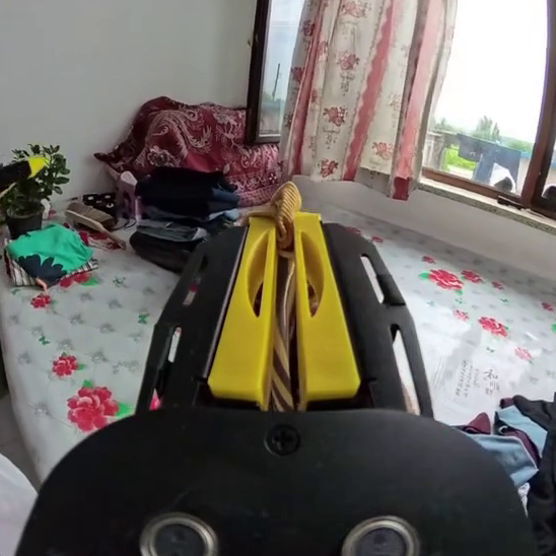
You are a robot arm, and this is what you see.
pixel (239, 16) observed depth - 1.63 metres
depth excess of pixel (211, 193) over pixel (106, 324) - 0.23 metres
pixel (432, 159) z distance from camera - 1.81 metres
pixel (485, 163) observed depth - 1.61 metres
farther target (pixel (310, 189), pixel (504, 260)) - pixel (310, 189)
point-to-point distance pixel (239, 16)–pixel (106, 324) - 2.38 metres
